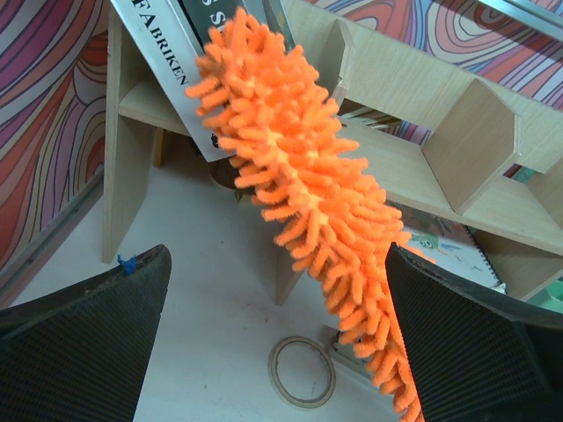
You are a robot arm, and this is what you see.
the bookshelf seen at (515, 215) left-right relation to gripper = right
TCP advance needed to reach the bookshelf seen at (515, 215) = 0.19 m
